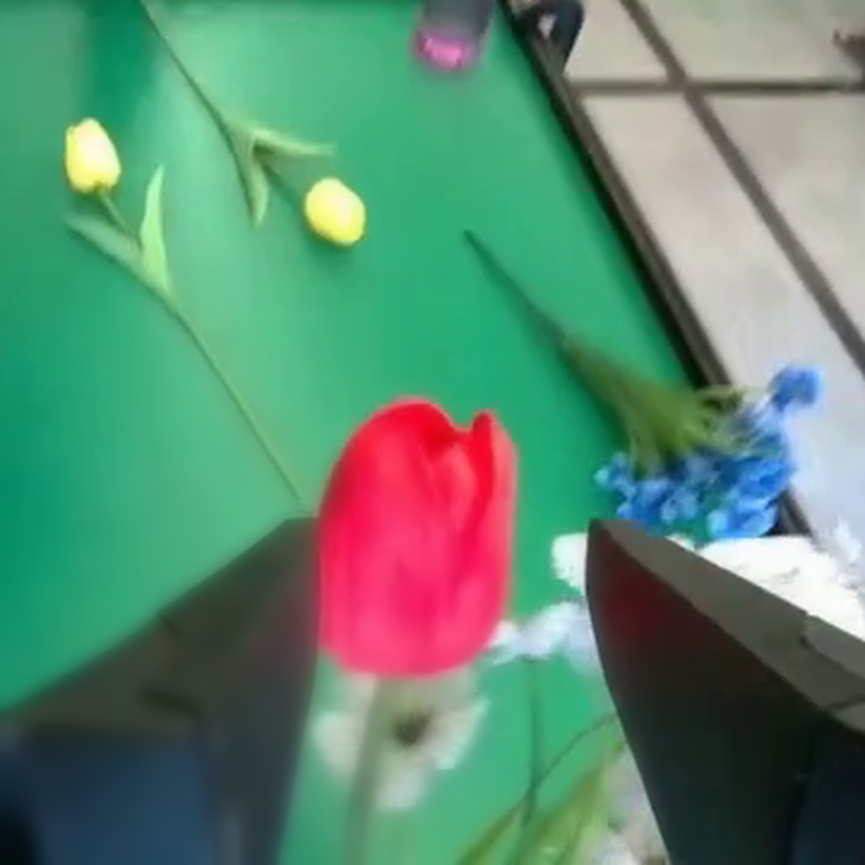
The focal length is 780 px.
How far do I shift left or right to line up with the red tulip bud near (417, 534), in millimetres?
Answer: left 4 mm
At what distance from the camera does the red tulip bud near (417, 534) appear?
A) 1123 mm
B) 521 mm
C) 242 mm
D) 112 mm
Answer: D
